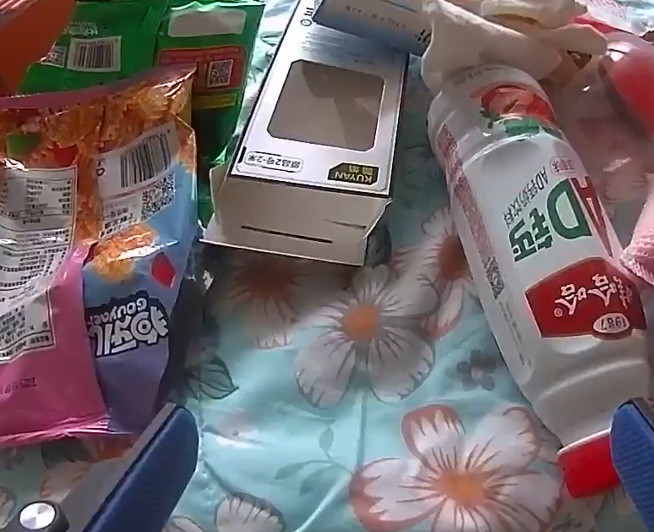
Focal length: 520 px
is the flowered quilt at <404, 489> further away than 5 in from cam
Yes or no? Yes.
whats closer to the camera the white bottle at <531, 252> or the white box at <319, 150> The white bottle.
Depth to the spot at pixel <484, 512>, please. 17 cm.
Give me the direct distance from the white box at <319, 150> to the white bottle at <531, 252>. 12 cm.
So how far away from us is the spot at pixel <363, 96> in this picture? 28 cm.
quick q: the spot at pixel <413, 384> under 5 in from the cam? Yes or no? No.
